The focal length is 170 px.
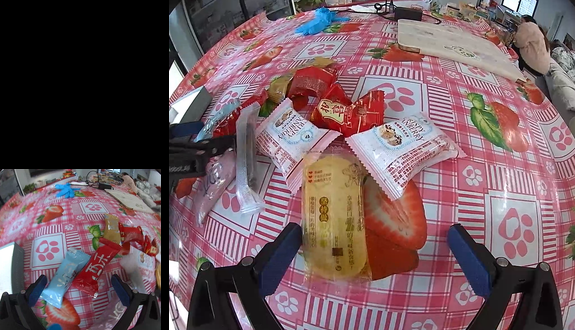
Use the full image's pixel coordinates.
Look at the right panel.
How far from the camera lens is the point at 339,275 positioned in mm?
84

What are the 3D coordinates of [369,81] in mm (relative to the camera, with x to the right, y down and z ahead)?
(-3, -94, 179)

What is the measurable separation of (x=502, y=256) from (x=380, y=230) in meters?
0.10

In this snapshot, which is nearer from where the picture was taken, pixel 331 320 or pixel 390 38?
pixel 331 320

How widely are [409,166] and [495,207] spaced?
83 millimetres

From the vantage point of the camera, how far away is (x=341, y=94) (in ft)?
0.45

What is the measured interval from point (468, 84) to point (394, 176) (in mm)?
176

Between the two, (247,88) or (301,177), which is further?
(247,88)

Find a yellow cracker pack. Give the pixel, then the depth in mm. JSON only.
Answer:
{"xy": [334, 218], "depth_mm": 97}

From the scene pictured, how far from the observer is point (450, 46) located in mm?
221

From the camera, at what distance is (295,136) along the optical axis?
12.4 centimetres

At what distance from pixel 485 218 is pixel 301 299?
0.488 feet

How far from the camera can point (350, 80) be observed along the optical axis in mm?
182

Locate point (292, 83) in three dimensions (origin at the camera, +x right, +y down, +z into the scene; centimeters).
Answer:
(-8.3, -8.6, 15.3)

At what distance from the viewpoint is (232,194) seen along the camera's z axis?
0.12m

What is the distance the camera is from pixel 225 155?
122 millimetres

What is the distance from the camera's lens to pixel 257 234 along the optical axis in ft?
0.35

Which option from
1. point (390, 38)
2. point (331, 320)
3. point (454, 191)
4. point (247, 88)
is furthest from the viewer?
point (390, 38)
